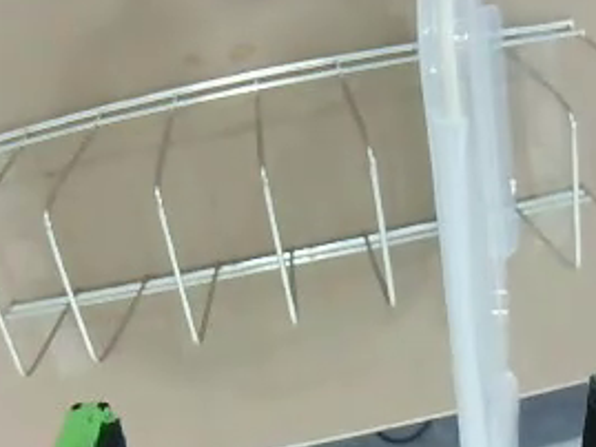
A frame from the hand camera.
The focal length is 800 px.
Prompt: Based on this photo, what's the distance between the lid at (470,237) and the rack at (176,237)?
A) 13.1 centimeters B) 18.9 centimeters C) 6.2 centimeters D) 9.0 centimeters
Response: B

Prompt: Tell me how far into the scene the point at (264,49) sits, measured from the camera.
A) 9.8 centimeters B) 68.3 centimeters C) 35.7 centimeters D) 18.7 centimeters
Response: C

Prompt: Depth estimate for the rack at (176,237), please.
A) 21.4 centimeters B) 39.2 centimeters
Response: B

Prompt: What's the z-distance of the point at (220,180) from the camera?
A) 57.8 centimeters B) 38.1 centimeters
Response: B

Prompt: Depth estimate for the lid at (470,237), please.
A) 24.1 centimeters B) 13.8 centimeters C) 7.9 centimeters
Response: A

